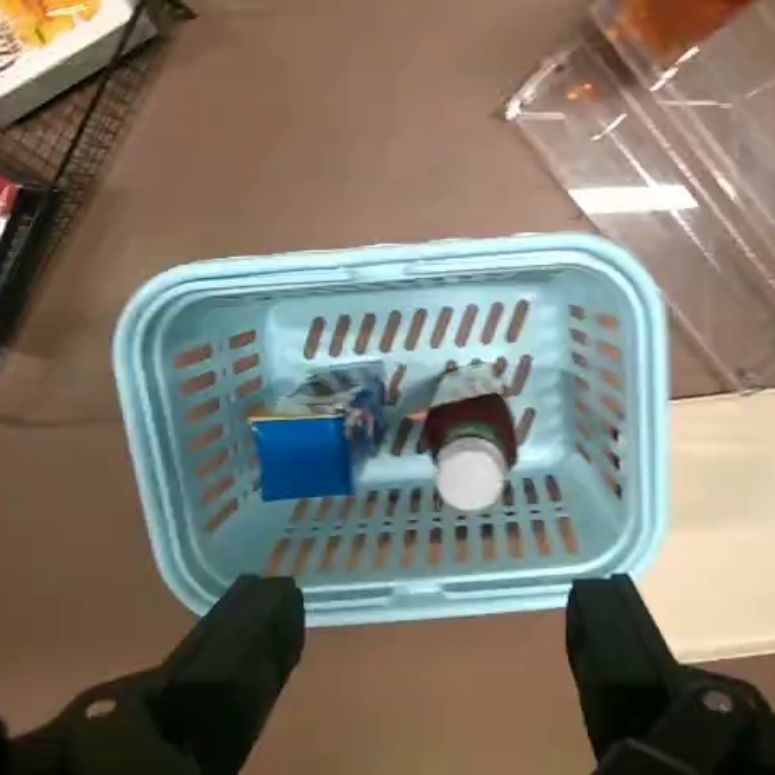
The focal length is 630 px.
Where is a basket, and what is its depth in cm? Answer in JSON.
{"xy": [562, 310], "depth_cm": 52.9}
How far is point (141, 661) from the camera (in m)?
0.61
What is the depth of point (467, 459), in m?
0.35
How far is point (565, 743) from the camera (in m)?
0.64
